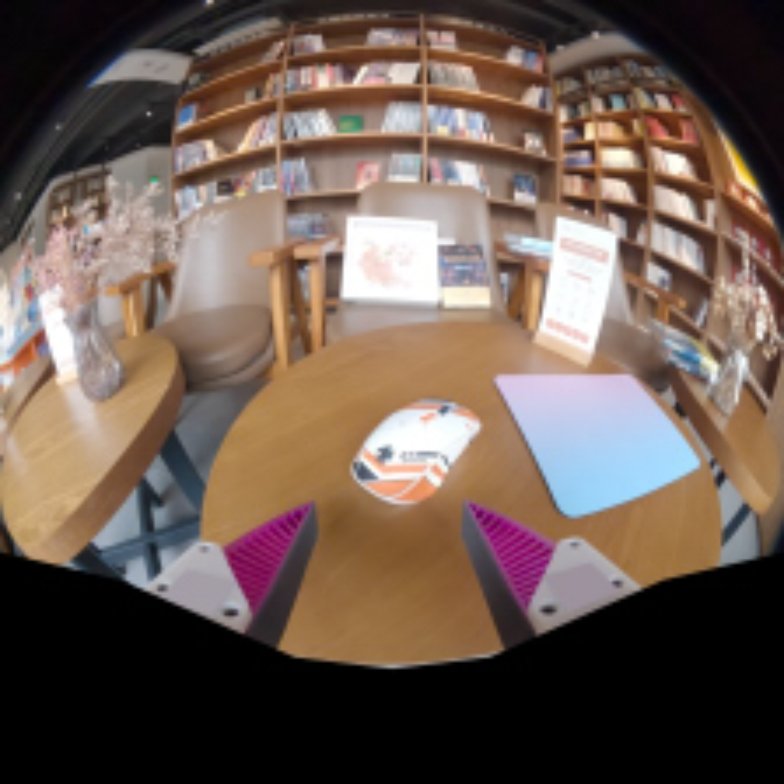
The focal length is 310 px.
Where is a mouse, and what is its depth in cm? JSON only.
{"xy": [411, 456], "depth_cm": 21.6}
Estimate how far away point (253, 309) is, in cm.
86.5
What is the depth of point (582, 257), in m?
0.35
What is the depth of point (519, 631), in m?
0.06
